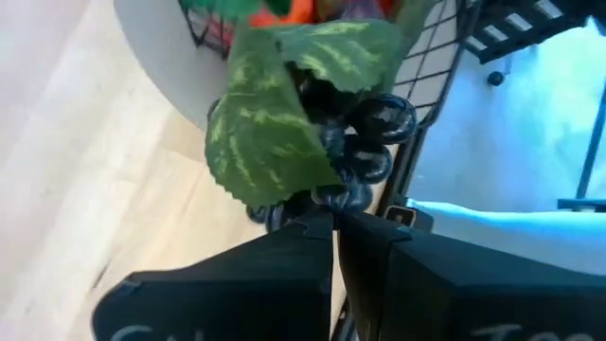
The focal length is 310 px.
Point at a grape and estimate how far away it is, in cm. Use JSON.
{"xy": [382, 118], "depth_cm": 11.2}
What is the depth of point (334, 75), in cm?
9.8
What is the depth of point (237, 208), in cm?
29.4
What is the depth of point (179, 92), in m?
0.279
